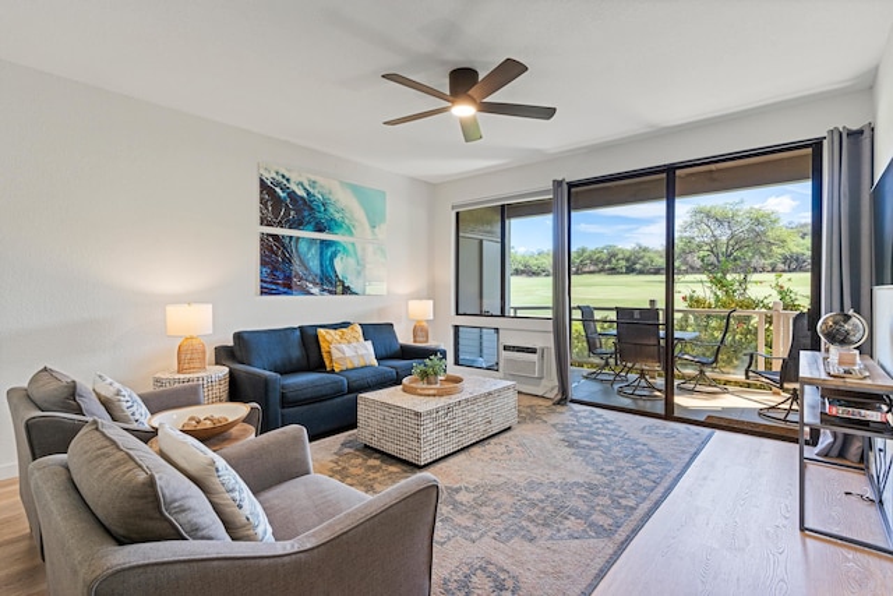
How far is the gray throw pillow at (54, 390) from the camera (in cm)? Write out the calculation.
Edge pixels: (26, 389), (77, 389)
Physical size ≈ 22.0 cm
Size in the image = 77 − 26 = 51 px
Focal length ≈ 430 px
Distance = focal length × physical size / size in the image = 430 × 22.0 / 51 = 185.5 cm
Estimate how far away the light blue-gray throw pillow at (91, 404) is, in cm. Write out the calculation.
Edge pixels: (78, 381), (105, 421)
Physical size ≈ 21.6 cm
Size in the image = √((105 − 78)² + (421 − 381)²) = 48 px
Distance = focal length × physical size / size in the image = 430 × 21.6 / 48 = 193.5 cm
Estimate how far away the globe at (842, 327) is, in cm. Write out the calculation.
Edge pixels: (816, 328), (869, 328)
Physical size ≈ 29.1 cm
Size in the image = 869 − 816 = 53 px
Distance = focal length × physical size / size in the image = 430 × 29.1 / 53 = 236.1 cm
